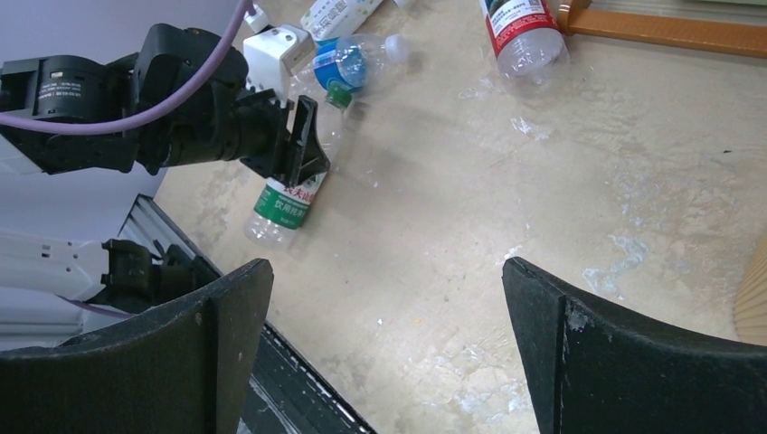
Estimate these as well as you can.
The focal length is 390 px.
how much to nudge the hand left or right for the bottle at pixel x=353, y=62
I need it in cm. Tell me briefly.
About 4.6 centimetres to the left.

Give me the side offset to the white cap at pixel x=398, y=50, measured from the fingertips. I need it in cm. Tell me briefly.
Probably 1.2 centimetres to the right.

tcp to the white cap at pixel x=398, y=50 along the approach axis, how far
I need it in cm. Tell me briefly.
The white cap at pixel x=398, y=50 is 40.5 centimetres ahead.

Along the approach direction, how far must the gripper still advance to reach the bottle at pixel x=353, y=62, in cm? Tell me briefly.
It's 38.8 centimetres.

